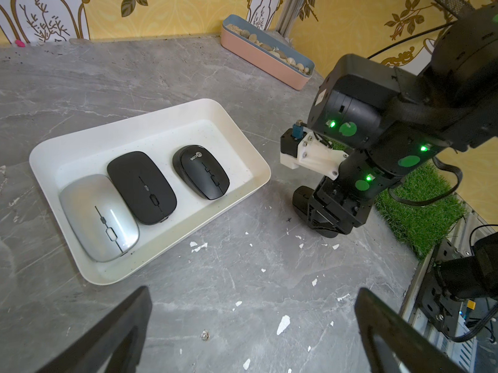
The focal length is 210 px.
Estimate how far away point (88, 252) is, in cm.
23.5
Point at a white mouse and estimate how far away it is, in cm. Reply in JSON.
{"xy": [99, 216], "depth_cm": 24.5}
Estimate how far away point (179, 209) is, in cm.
30.8
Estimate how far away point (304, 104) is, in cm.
56.1
